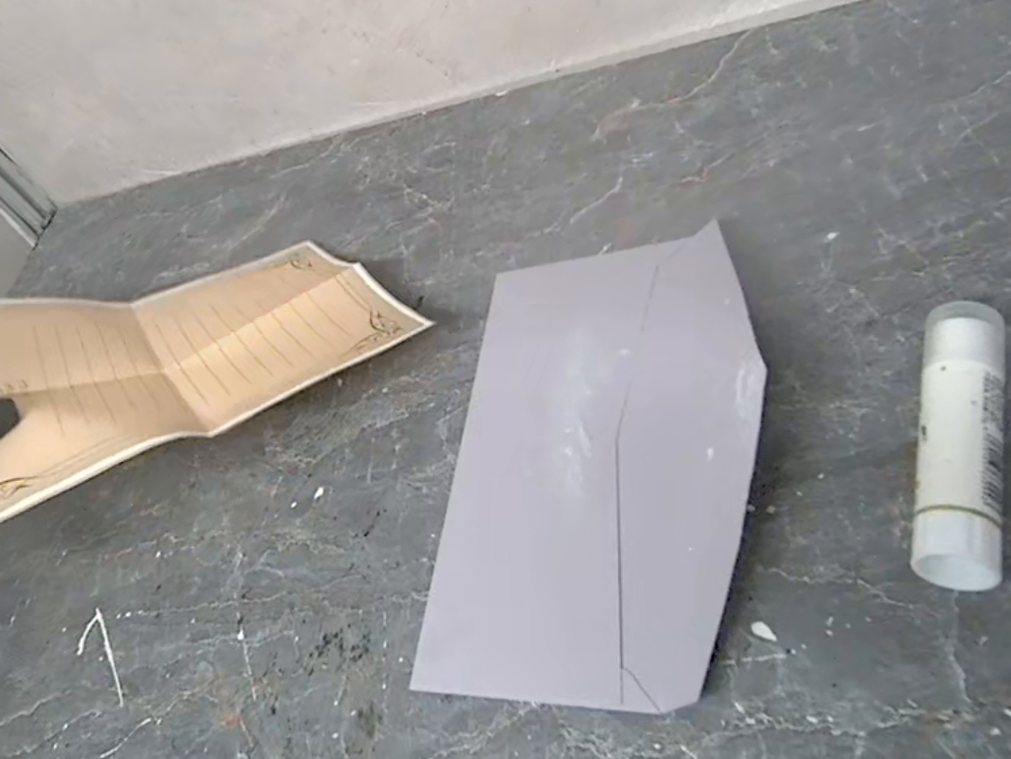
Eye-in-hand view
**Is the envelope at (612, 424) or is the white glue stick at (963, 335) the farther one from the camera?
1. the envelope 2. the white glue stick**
1. the envelope

